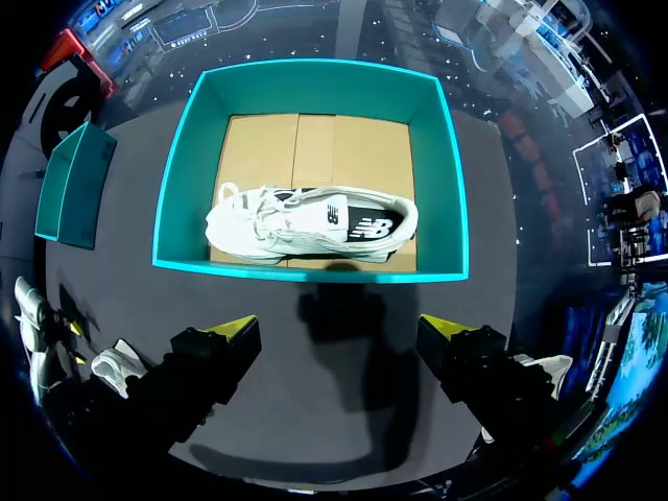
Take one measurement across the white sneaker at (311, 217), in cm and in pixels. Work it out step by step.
Real size: about 7.5 cm
Edge pixels: (310, 253), (312, 189)
Size in pixels = sqrt((312 - 310)^2 + (253 - 189)^2) = 64 px
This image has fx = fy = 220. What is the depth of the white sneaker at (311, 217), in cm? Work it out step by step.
Distance = focal length * real size / size in pixels = 220 * 7.5 / 64 = 25.8 cm
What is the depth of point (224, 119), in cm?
33.8
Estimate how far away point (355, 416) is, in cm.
32.0
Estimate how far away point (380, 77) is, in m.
0.264
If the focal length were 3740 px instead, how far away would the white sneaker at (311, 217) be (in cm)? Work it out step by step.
Distance = focal length * real size / size in pixels = 3740 * 7.5 / 64 = 438.3 cm
